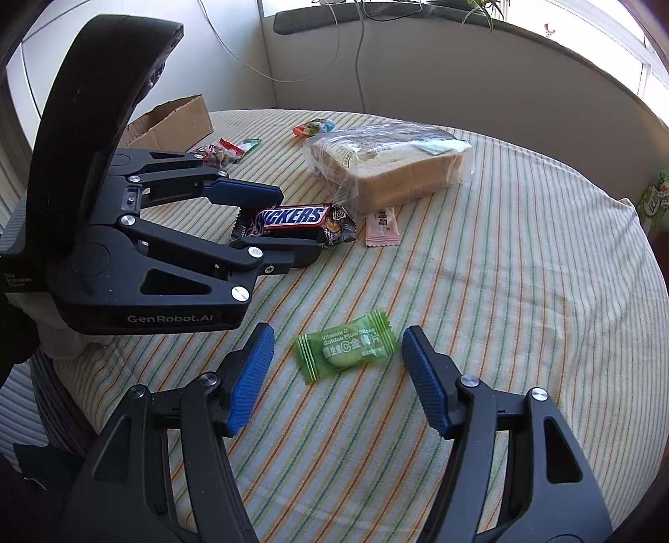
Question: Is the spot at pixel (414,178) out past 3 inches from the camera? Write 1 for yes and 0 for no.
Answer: 1

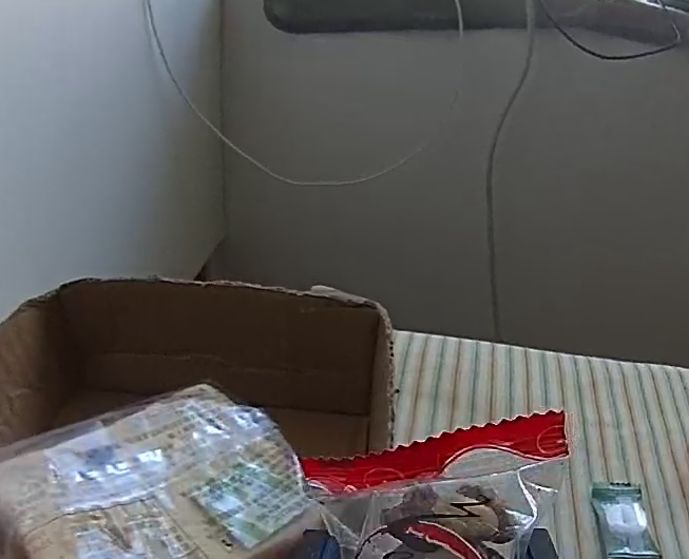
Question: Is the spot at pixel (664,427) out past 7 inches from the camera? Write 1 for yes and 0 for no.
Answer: 1

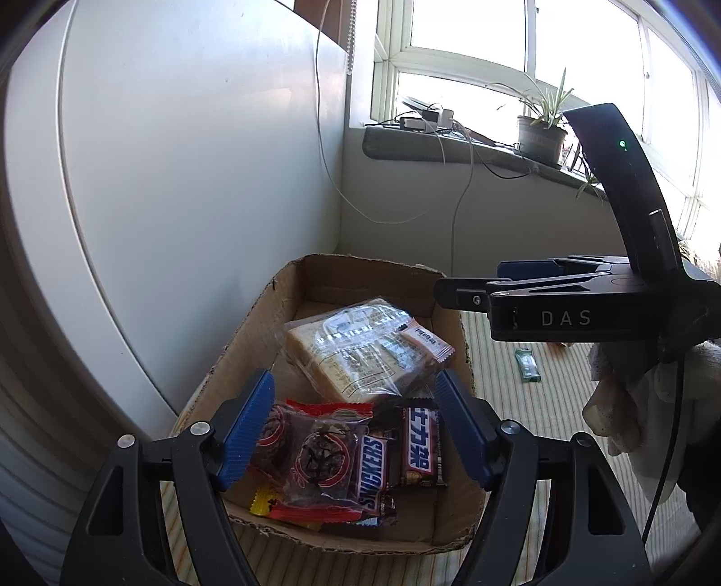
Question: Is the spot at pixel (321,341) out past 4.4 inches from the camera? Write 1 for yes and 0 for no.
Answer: 1

